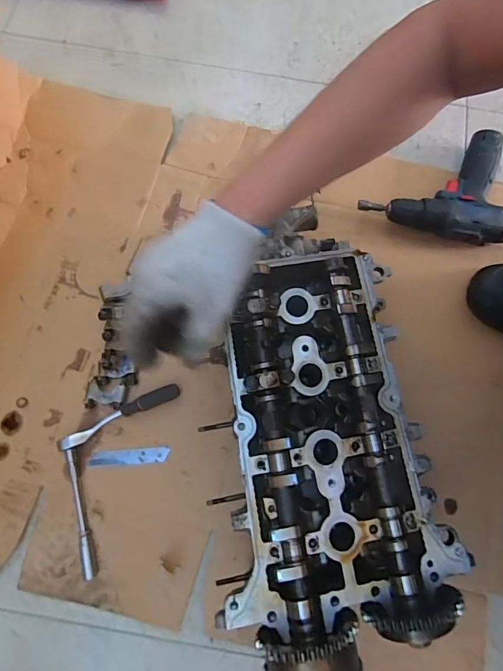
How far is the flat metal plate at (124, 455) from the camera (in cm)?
52.5
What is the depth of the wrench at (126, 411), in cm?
52.4
